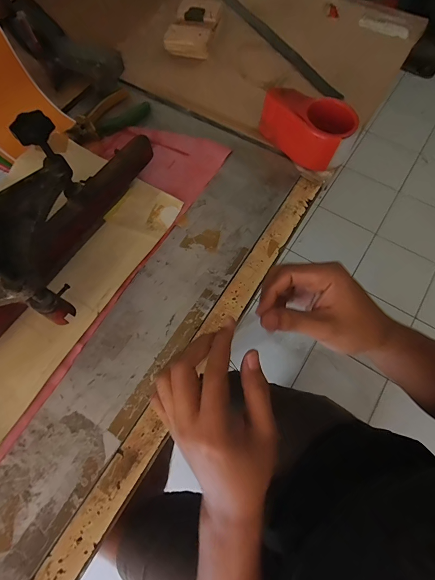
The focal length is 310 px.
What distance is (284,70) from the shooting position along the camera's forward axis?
1.822 ft

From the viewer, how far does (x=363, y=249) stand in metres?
1.518

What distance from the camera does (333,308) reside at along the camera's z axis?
284 millimetres

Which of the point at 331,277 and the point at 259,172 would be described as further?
the point at 259,172

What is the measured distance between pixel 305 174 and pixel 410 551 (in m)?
0.443

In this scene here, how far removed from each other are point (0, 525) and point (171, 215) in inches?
15.52

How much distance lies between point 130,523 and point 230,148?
66.8 centimetres

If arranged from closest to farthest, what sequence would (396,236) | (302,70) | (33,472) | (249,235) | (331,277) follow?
1. (331,277)
2. (33,472)
3. (249,235)
4. (302,70)
5. (396,236)

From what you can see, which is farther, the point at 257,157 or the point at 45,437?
the point at 257,157

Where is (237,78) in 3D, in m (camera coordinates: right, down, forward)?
(0.036, -0.376, 0.545)

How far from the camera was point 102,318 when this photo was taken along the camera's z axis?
1.241ft

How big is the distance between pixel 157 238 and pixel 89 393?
0.213 metres

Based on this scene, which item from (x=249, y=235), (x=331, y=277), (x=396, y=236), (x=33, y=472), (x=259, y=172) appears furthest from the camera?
(x=396, y=236)

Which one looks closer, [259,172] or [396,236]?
[259,172]

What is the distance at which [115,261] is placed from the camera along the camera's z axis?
1.345 ft

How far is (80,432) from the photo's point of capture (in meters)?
0.334

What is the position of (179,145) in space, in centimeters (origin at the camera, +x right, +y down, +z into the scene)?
(-6.1, -23.3, 49.3)

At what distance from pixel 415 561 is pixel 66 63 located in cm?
76.6

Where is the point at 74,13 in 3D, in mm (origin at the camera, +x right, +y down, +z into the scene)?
(-300, -581, 643)

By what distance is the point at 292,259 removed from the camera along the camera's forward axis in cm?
143.0

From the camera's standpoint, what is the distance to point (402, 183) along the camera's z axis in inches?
62.60

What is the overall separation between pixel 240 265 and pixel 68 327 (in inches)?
9.02

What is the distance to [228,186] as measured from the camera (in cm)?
46.3
